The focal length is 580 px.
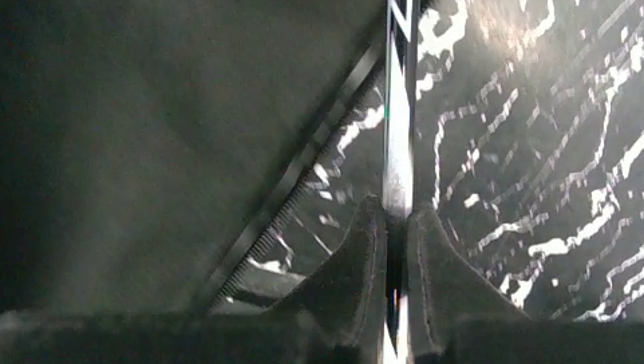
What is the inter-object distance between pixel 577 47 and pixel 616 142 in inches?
2.39

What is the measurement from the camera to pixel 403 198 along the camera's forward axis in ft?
0.416

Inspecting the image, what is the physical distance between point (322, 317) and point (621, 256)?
304 millimetres

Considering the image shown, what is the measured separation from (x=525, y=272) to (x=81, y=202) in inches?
9.53

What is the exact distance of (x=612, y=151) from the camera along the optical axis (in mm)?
280

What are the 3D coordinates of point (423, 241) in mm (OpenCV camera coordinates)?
(20, 11, 110)

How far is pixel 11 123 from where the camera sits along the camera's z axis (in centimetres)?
26.9

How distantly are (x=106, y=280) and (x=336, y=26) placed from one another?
0.180 m

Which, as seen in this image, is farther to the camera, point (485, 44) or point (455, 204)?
point (455, 204)

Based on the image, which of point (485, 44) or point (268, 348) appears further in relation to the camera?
point (485, 44)

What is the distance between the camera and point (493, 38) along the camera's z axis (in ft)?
0.813

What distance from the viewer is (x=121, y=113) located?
278 mm

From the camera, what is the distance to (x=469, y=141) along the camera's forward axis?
0.282m

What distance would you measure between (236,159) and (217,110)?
2.9 centimetres

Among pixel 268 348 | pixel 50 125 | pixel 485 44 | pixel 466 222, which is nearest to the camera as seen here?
pixel 268 348

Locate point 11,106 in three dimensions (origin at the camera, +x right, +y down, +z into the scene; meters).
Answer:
(-0.131, -0.033, 0.265)

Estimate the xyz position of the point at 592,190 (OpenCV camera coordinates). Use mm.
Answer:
(146, 5, 296)

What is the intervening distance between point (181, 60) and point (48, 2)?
0.056 meters

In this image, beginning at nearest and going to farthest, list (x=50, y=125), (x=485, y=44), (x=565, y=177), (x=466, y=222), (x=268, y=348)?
(x=268, y=348)
(x=485, y=44)
(x=50, y=125)
(x=565, y=177)
(x=466, y=222)

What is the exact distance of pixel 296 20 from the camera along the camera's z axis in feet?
0.821

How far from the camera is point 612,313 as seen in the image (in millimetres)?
354

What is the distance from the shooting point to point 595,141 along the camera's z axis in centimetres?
27.7

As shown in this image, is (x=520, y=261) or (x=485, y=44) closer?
(x=485, y=44)
